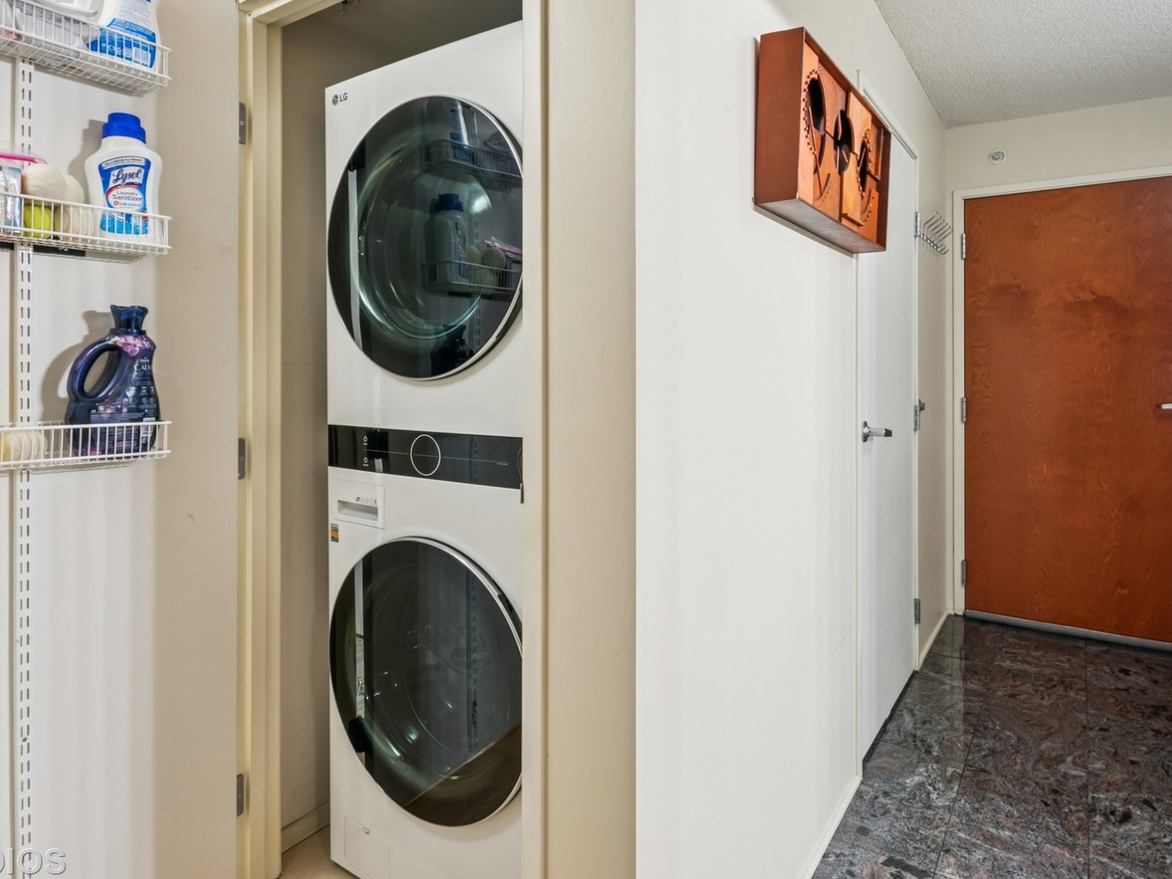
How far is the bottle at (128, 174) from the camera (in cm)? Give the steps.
Endpoints: (129, 113), (117, 235)
Real size ~ 23.6 cm
Size in the image = sqrt((129 - 117)**2 + (235 - 113)**2) = 123 px
Focal length ~ 670 px
Depth = focal length * real size / size in the image = 670 * 23.6 / 123 = 128.6 cm
